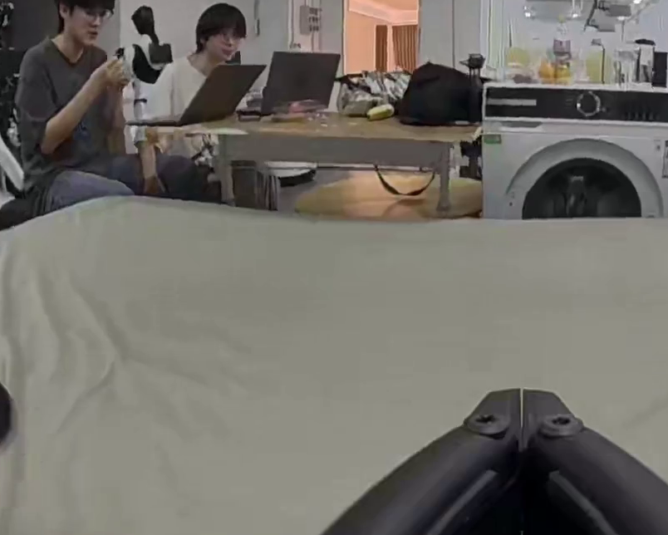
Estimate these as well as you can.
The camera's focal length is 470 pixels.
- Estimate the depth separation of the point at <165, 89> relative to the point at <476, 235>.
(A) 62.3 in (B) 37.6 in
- B
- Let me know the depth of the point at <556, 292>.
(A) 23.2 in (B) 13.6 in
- A
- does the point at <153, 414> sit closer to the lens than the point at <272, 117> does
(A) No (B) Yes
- B
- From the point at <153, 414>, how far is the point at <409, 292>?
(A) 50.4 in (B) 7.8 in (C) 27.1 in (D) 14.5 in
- D
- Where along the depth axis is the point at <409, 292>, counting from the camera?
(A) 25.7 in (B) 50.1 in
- A
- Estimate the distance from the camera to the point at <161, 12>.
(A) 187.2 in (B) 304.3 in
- A
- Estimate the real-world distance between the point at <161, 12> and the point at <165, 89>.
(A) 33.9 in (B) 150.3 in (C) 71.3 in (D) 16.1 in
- B
